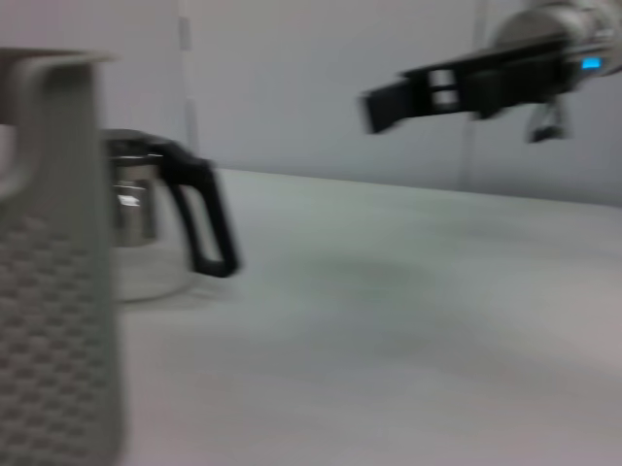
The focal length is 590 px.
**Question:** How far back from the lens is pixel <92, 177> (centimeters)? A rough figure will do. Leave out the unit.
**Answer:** 24

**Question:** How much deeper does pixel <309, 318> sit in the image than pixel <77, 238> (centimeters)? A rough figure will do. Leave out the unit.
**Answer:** 21

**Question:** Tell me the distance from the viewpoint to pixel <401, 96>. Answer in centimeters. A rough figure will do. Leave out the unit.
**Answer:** 30

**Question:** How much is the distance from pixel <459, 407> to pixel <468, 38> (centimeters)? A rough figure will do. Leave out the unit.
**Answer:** 56

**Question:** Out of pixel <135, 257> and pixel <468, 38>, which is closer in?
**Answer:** pixel <135, 257>

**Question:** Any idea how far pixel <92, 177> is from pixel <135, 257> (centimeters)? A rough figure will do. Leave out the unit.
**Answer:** 29

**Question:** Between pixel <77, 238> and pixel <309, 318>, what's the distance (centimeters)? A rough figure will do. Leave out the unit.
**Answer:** 24

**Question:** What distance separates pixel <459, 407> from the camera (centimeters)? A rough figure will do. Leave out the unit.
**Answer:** 35

